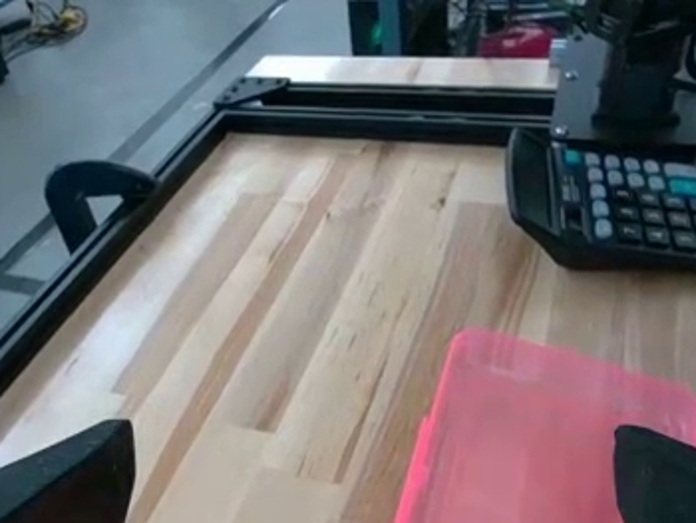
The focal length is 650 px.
[request] how far is the black calculator at <617, 209> in front of gripper along the direction its pointing
Give it in cm.
[reply] About 33cm
[request] Would the gripper have to move left or right to meet the black calculator at <617, 209>?
[reply] Right
